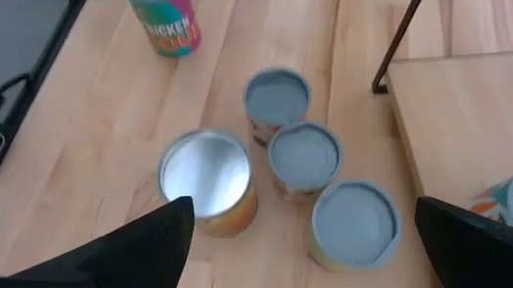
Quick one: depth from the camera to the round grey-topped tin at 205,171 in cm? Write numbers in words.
twenty-three centimetres
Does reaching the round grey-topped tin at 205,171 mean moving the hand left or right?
left
